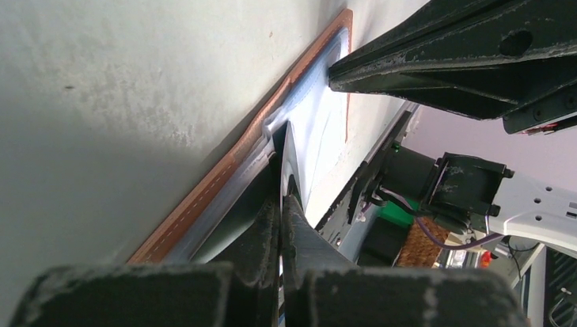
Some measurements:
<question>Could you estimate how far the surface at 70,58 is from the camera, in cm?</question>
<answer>6.4 centimetres</answer>
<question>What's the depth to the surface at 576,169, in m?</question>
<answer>0.634 metres</answer>
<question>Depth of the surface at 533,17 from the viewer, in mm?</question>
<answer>101 millimetres</answer>
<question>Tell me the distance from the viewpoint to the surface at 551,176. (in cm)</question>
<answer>66.3 centimetres</answer>
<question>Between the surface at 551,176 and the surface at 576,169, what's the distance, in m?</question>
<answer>0.040 metres</answer>
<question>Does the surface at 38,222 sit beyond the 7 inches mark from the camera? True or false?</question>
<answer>false</answer>
